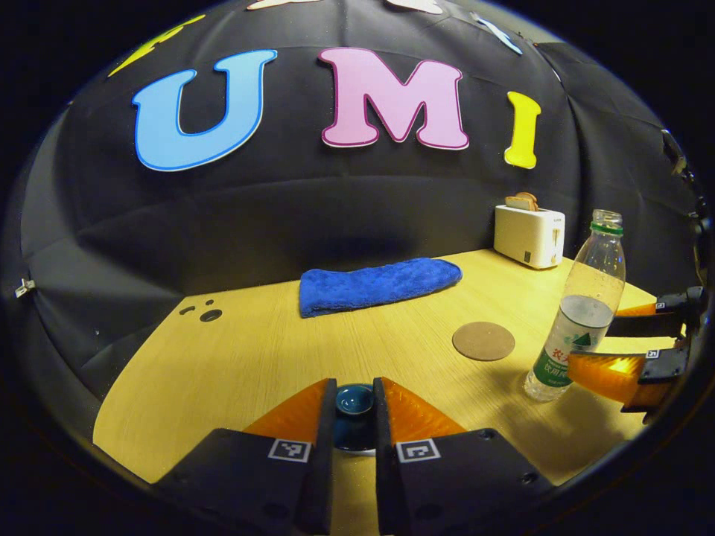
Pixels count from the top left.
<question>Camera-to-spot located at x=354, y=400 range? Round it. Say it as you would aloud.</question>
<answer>five inches</answer>
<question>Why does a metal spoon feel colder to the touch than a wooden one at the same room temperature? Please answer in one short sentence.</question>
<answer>Metal conducts heat away from the hand faster than wood does.</answer>
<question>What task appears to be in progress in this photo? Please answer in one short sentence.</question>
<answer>Two grippers appear to be handling objects on a table, one at a small teal item and the other at a plastic bottle.</answer>
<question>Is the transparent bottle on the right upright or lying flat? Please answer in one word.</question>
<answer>Upright</answer>
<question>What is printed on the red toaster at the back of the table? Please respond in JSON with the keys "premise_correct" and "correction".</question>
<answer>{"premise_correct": false, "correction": "The toaster at the back of the table is white, not red."}</answer>
